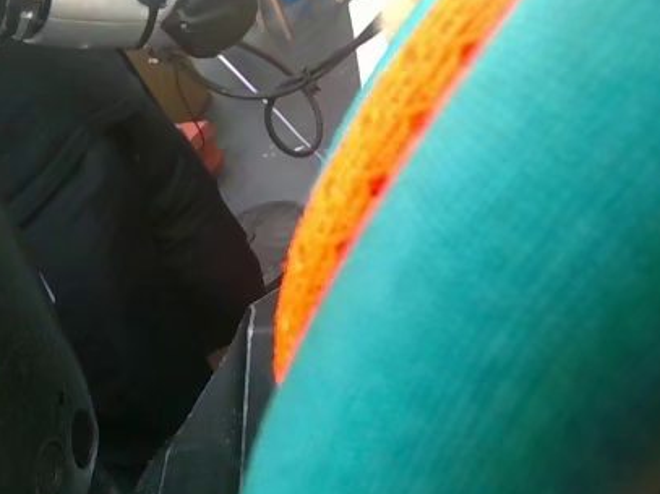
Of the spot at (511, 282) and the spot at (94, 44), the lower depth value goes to the spot at (511, 282).
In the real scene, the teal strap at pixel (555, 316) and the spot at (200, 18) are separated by 37 cm, point to point.
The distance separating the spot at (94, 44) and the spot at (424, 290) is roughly 35 cm.
